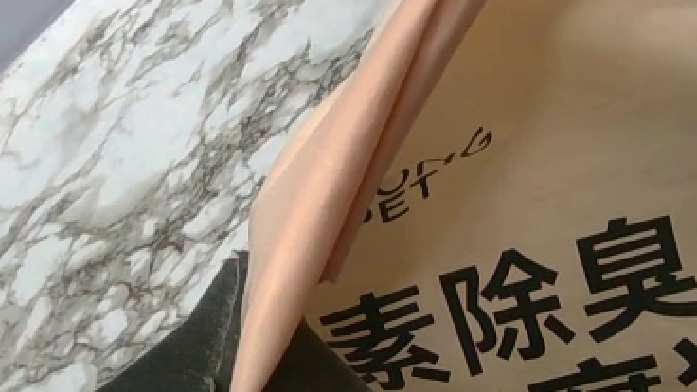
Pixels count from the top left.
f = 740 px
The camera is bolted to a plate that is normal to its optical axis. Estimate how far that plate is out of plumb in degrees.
51 degrees
